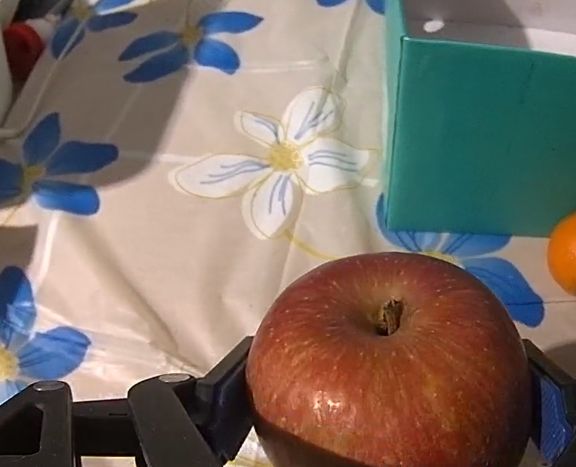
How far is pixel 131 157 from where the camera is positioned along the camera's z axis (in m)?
0.32

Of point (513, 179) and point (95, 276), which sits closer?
point (513, 179)

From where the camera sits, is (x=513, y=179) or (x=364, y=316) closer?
(x=364, y=316)

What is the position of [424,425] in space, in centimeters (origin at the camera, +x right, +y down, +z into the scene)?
(2.3, 3.3, 9.4)

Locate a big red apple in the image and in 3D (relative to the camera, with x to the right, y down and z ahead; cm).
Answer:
(384, 373), at (1.7, 2.5, 9.9)

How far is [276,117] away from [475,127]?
0.467ft

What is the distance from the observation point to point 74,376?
23.8cm

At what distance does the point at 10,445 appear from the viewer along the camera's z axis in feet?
0.28

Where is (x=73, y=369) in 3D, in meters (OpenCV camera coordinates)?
(-0.097, 0.060, 0.240)

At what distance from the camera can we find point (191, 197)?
0.985 feet

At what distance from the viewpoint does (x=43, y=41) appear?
1.331ft

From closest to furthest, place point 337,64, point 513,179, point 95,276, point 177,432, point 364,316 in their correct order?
point 177,432, point 364,316, point 513,179, point 95,276, point 337,64

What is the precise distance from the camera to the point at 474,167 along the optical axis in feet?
0.77

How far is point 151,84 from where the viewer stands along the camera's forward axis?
0.36m

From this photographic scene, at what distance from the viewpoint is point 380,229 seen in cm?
27.7

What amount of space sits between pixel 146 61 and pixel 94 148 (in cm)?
8.8

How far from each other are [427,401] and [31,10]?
0.48 m

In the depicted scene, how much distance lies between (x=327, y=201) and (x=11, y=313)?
0.556ft
